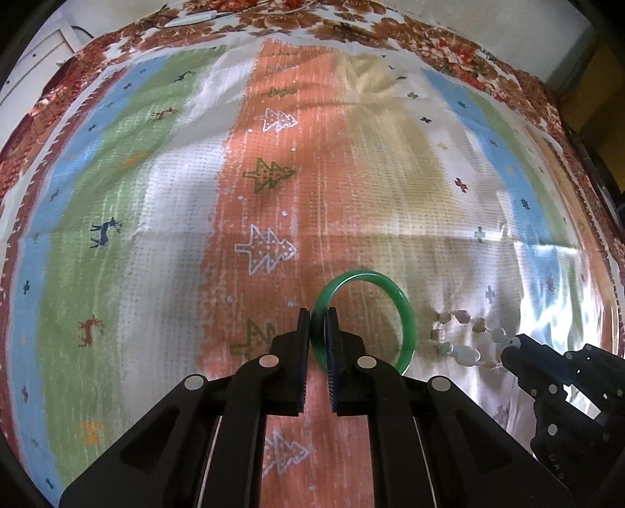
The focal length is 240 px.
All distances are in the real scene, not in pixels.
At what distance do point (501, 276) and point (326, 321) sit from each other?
188 millimetres

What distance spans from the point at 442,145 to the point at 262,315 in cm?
26.5

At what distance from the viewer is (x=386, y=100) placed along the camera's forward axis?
10.25 inches

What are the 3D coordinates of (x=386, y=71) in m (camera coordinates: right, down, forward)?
(0.117, -0.314, 0.301)

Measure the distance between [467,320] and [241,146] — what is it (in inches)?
9.48

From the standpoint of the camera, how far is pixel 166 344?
0.124 m

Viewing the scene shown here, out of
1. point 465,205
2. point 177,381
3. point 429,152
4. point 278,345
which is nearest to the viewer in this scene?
point 278,345

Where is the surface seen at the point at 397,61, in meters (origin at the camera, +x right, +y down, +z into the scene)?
(0.159, -0.390, 0.336)

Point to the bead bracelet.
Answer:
[465,340]

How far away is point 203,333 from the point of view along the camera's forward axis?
0.432ft

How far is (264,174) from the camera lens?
18.5 centimetres

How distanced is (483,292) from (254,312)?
185mm

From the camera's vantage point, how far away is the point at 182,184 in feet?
0.551

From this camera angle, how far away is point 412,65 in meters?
0.344

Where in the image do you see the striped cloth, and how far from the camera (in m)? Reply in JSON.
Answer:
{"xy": [156, 195], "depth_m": 0.160}

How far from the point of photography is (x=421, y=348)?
148 millimetres

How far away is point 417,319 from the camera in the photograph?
0.156 m

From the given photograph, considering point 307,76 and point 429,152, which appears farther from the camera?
point 307,76

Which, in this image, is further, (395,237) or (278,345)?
(395,237)
